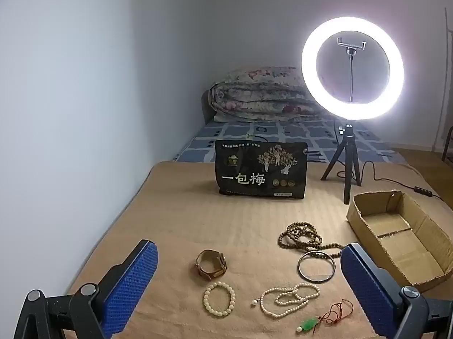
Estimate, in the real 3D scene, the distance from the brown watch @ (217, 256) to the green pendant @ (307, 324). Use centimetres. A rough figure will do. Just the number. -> 21
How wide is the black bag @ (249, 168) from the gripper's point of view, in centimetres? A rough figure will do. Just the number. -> 14
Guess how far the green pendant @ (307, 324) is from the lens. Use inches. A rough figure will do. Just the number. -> 11
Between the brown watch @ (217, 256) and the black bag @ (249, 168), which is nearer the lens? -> brown watch
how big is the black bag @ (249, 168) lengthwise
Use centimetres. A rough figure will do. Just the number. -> 23
